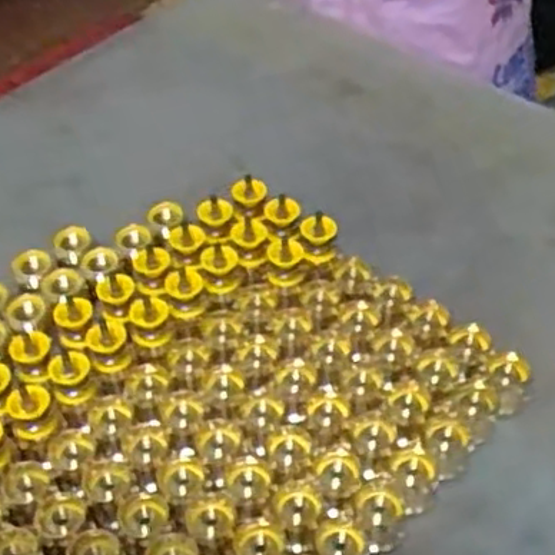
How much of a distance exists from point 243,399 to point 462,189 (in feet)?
0.920

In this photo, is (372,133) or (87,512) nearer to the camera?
(87,512)

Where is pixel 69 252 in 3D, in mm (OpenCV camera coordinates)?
(-148, -17, 603)

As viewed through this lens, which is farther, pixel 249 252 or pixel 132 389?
pixel 249 252

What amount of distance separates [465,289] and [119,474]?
28.4cm

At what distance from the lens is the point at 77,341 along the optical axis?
1.756 ft

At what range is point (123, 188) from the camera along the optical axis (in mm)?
763

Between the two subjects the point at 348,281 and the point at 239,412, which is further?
the point at 348,281

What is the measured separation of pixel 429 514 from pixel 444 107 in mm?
379

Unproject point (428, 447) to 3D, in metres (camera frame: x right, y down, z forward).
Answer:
(0.089, 0.100, 0.494)

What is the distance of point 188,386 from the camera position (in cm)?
52.5

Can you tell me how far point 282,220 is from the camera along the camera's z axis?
0.595m

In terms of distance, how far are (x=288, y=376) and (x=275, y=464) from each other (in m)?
0.065

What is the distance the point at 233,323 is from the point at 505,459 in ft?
0.630

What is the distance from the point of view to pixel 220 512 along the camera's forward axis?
46.5 centimetres

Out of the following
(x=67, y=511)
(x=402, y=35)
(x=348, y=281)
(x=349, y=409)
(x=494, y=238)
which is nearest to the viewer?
(x=67, y=511)

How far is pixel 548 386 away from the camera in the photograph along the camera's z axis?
1.805 feet

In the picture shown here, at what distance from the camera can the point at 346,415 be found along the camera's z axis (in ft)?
1.677

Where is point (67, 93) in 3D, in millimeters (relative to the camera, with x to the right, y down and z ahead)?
(-186, -162, 767)

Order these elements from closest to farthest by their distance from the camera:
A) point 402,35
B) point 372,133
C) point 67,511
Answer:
1. point 67,511
2. point 372,133
3. point 402,35

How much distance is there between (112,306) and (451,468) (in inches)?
9.32

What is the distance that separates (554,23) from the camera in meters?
1.412

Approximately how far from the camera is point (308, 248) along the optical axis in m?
0.594
